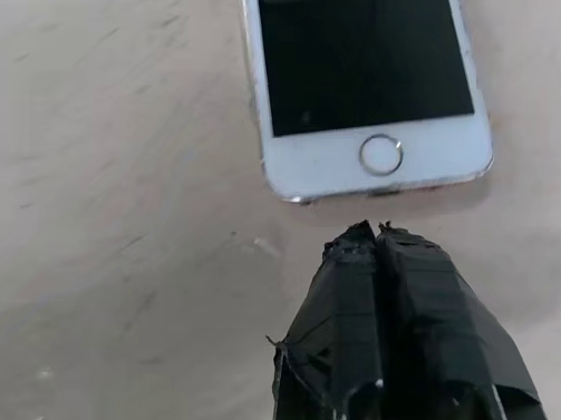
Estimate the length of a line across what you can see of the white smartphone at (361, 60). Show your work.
Actual size: about 6.0 cm
Edges: (251, 74), (469, 47)
Size in pixels = sqrt((469 - 251)^2 + (74 - 47)^2) = 220 px
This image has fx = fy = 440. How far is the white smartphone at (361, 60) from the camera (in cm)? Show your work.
Depth = focal length * actual size / size in pixels = 440 * 6.0 / 220 = 12.0 cm
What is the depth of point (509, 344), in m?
0.06
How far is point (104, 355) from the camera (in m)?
0.11
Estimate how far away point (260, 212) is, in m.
0.12
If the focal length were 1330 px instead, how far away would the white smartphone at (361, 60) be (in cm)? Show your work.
Depth = focal length * actual size / size in pixels = 1330 * 6.0 / 220 = 36.3 cm
